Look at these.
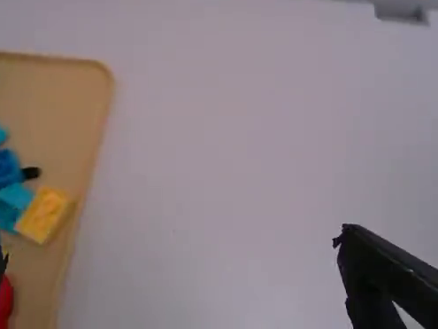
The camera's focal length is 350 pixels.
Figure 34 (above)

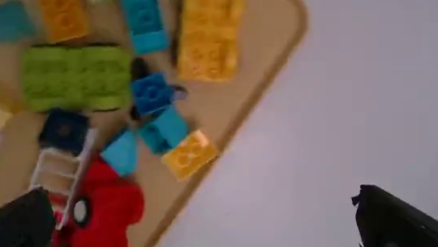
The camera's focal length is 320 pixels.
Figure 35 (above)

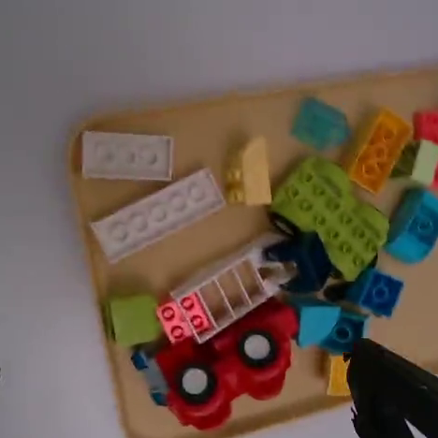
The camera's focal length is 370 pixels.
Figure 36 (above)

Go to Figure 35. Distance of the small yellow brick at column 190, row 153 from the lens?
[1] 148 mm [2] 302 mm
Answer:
2
